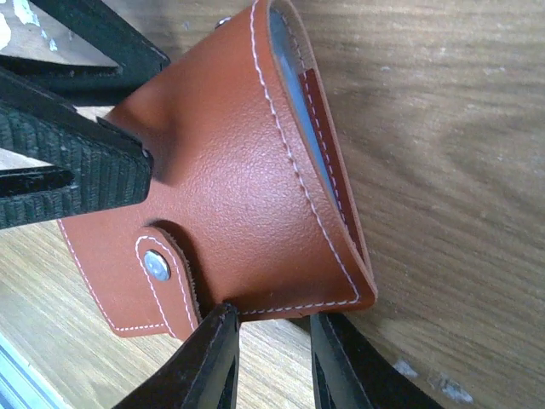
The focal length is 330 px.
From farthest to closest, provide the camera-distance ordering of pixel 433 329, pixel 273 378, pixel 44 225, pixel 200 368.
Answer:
pixel 44 225
pixel 273 378
pixel 433 329
pixel 200 368

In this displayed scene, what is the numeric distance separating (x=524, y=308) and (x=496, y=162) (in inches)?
1.26

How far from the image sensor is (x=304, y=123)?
7.0 centimetres

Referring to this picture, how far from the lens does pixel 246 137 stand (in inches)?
2.72

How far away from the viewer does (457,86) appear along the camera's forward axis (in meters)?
0.069

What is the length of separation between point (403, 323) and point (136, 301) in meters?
0.080

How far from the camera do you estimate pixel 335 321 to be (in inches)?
3.06

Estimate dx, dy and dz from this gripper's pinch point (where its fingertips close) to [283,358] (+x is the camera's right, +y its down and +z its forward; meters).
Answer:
(0.003, 0.016, 0.012)

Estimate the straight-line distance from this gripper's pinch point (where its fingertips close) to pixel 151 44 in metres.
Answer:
0.089

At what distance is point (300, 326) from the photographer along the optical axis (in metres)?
0.101

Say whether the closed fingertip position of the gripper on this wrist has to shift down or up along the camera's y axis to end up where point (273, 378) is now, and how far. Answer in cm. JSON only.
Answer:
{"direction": "down", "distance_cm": 2.5}

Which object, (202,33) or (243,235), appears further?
(202,33)

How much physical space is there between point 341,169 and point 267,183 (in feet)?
0.064

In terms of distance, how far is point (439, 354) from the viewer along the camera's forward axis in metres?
0.081

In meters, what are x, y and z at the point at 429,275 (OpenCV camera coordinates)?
(0.037, 0.017, 0.079)

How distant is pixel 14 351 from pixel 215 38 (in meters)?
0.272

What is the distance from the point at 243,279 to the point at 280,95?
0.148 ft

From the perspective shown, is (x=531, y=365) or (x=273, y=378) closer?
(x=531, y=365)

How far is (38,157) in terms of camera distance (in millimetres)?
61

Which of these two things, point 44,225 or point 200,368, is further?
point 44,225

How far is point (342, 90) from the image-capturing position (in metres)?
0.082

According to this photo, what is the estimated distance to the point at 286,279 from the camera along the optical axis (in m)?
0.078

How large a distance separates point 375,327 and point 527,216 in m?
0.045

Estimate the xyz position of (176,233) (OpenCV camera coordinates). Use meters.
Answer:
(-0.026, 0.007, 0.088)

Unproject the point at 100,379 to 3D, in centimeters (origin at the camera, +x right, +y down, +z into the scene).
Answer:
(-9.2, 9.2, 17.4)

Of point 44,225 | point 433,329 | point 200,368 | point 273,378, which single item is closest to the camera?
point 200,368

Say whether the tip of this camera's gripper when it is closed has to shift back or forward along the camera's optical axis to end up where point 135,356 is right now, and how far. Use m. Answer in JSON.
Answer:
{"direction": "forward", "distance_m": 0.056}
